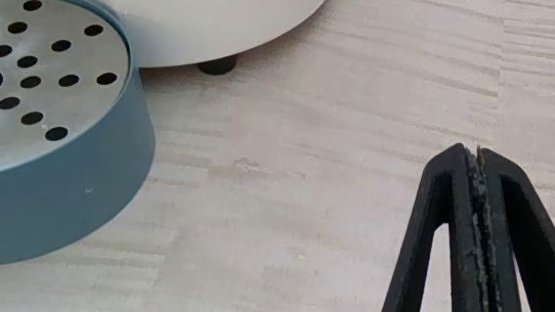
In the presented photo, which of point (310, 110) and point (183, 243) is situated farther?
point (310, 110)

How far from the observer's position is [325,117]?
1.101 feet

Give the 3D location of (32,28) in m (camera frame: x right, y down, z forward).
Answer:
(-0.103, -0.054, 0.314)

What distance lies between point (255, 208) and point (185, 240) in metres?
0.03

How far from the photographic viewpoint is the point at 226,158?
321mm

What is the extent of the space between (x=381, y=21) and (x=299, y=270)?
0.18 metres

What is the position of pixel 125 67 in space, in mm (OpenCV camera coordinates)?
(-61, -36, 295)

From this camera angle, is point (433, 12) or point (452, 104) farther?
point (433, 12)

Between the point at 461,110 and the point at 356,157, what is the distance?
0.07 metres

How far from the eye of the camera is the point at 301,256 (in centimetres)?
27.9

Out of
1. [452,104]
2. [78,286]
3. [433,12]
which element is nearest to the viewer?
[78,286]

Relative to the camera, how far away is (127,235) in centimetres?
29.3

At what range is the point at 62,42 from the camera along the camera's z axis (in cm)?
30.8

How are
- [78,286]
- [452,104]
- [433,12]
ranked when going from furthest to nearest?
[433,12]
[452,104]
[78,286]

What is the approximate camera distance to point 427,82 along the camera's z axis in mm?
351

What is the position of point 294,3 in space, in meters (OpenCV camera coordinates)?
(0.011, -0.080, 0.359)

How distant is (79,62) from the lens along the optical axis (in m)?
0.30

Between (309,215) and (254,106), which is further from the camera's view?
(254,106)

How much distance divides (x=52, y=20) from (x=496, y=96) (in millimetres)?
215

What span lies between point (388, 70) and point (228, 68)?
8.5cm

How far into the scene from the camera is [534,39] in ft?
1.23

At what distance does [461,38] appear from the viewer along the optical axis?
37.7 centimetres
